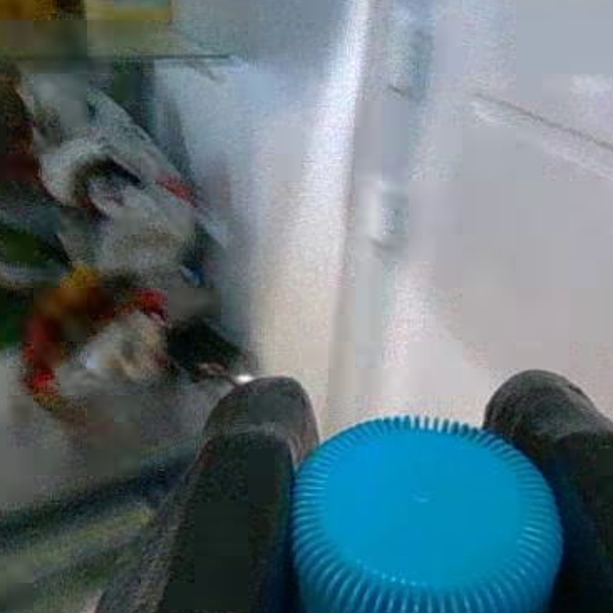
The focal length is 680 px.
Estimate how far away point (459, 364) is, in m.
0.384
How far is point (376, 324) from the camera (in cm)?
42.6
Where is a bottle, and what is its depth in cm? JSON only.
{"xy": [427, 540], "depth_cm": 6.7}
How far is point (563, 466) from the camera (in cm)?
7.3
